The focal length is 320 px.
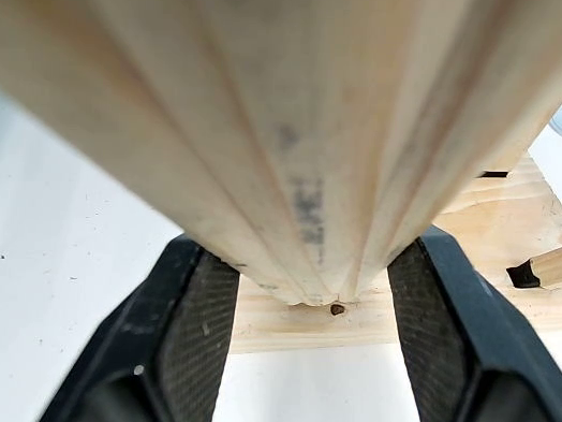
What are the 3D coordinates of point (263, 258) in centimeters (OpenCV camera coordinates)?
(-0.4, 1.0, 7.2)

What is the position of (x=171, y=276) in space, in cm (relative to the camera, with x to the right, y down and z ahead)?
(-2.1, 1.3, 6.5)

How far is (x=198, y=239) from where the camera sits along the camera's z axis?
0.221 ft

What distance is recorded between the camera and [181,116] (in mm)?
45

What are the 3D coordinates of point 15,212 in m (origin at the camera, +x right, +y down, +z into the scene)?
(-0.182, 0.001, 0.240)

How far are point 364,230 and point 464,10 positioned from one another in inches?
1.51

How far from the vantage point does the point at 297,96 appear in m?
0.041

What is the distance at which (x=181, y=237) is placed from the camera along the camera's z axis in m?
0.075

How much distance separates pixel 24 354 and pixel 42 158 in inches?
5.88

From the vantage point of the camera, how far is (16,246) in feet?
0.741

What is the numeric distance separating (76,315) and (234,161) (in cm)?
19.8

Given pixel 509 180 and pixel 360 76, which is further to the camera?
pixel 509 180

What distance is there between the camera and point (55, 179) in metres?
0.256

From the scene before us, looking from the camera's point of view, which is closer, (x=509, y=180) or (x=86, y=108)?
(x=86, y=108)

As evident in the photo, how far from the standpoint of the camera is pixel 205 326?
6.9 centimetres

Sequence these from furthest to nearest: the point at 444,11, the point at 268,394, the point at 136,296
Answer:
the point at 268,394
the point at 136,296
the point at 444,11

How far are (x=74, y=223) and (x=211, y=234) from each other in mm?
212

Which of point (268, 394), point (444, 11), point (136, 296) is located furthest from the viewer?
point (268, 394)

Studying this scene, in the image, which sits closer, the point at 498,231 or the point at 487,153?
the point at 487,153

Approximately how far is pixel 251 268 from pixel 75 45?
2.12 inches

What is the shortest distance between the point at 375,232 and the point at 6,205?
0.905 ft

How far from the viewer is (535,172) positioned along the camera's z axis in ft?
0.703

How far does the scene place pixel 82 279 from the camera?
0.213m
